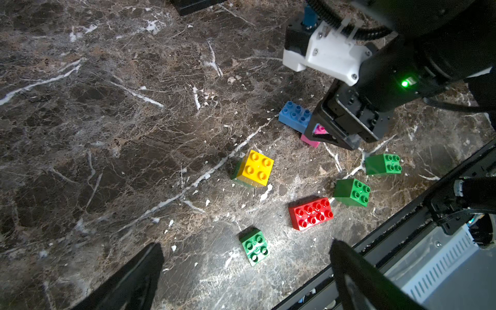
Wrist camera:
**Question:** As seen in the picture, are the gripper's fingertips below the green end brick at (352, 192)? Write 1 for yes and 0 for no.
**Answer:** 1.

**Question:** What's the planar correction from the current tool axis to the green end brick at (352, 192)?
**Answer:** It's 17 centimetres right and 9 centimetres down.

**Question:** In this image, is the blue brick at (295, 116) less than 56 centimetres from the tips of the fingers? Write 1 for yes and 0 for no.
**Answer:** 1

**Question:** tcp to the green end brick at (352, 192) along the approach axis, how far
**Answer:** That'd be 15 centimetres.

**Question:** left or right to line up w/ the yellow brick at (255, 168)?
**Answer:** The yellow brick at (255, 168)? right.

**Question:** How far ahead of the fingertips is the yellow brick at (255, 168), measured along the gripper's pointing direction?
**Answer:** Around 11 centimetres to go.

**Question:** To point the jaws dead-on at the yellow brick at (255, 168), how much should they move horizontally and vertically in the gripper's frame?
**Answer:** Move 1 centimetre right and 2 centimetres down.

